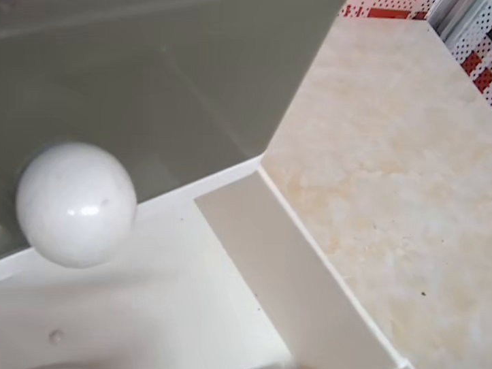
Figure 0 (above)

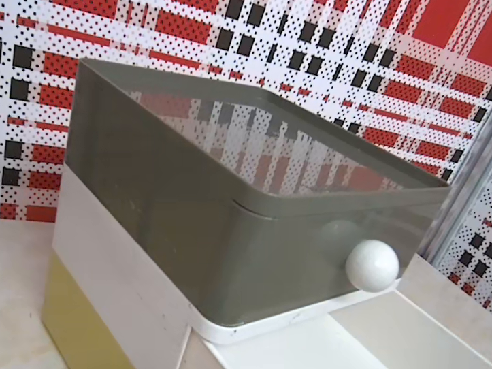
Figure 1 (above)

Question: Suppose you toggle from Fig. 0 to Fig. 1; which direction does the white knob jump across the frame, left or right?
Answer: Right.

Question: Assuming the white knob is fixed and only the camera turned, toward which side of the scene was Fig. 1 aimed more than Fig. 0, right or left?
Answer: Left.

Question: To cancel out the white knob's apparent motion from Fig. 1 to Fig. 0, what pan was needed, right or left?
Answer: Left.

